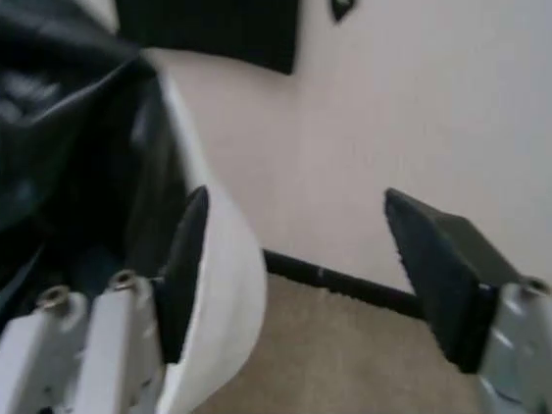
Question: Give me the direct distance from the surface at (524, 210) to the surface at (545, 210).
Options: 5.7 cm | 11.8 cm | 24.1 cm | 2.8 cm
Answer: 2.8 cm

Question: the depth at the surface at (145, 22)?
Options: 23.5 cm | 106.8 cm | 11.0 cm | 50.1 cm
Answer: 50.1 cm

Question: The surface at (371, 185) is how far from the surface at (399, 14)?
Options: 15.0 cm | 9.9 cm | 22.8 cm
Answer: 22.8 cm

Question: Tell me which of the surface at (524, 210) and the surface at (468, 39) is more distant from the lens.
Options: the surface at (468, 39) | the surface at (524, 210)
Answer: the surface at (524, 210)

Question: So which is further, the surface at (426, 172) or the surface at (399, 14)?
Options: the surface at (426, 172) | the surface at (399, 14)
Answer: the surface at (426, 172)

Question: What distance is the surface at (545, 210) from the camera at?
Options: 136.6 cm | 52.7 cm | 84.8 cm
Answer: 52.7 cm

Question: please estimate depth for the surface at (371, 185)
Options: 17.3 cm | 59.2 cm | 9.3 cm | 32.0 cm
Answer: 59.2 cm

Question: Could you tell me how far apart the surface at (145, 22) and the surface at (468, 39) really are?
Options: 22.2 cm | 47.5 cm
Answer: 47.5 cm

